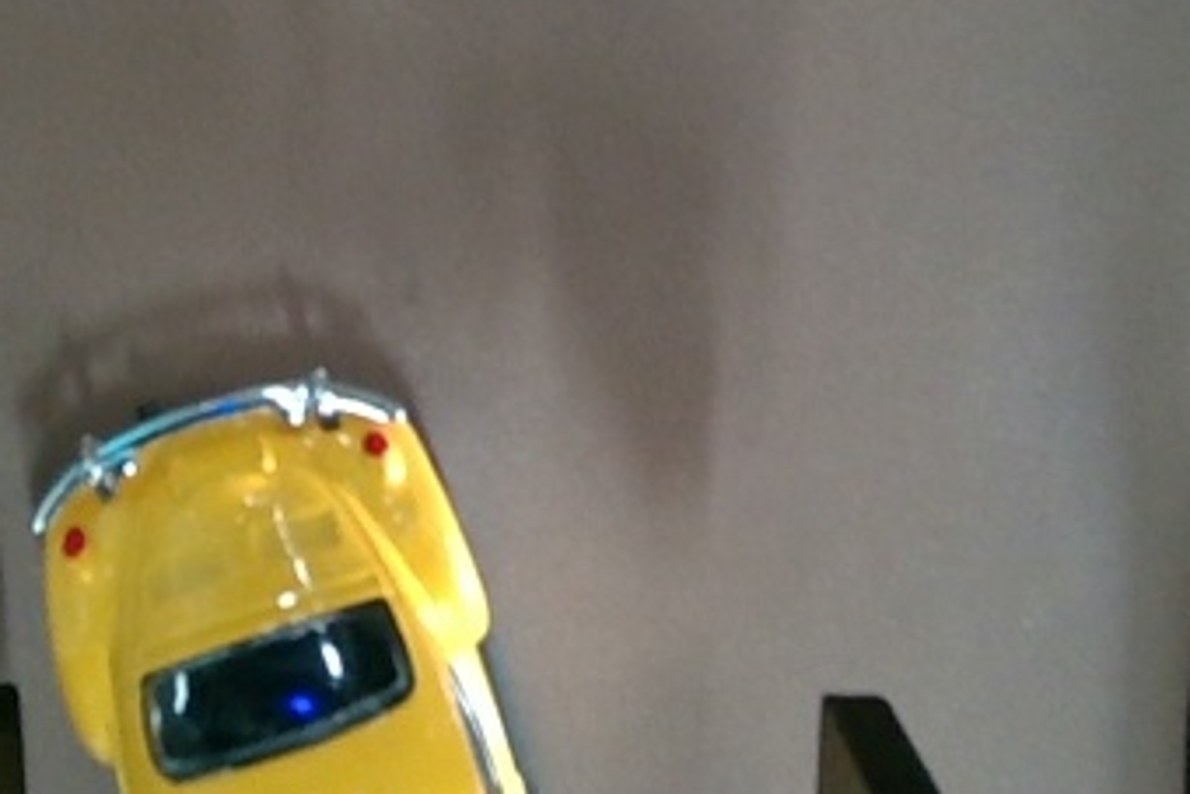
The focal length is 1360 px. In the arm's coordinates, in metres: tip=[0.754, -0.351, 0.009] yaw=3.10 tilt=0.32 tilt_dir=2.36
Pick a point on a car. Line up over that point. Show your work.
Car: at (313, 774)
Going straight down, the gripper lands at: (434, 725)
Error right in the image ≈ -0.016 m
Error up in the image ≈ 0.017 m, after correcting for the viewing angle (in raw pixels, the point is below the landing spot)
Image right, in the arm's axes = (cos(yaw), sin(yaw)) = (cos(3.10), sin(3.10)) = (-0.999, 0.042)
Image up, in the arm's axes = (-sin(yaw), cos(yaw)) = (-0.042, -0.999)
Move = error right * image right + error up * image up = -0.016 * (-0.999, 0.042) + 0.017 * (-0.042, -0.999) = (0.015, -0.018) m
New position = tip + move = (0.754, -0.351) + (0.015, -0.018) = (0.769, -0.369) m
Length of the move = sqrt(0.015^2 + (-0.018)^2) = 0.023 m
Already lined up (within 0.02 m)? 0.023 >= 0.02, so no
